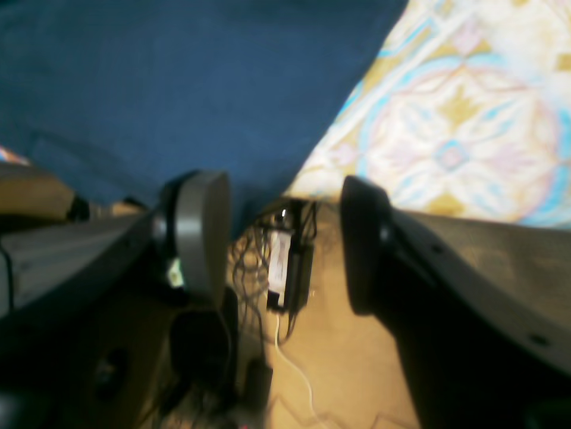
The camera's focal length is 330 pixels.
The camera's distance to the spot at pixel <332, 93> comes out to 16.9 centimeters.
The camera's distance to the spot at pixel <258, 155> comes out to 18.8 centimeters.
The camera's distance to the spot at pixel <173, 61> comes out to 20.1 centimeters.
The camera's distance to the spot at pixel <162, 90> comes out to 20.7 centimeters.
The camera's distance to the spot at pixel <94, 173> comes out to 24.4 centimeters.
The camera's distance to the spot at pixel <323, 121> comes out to 17.2 centimeters.
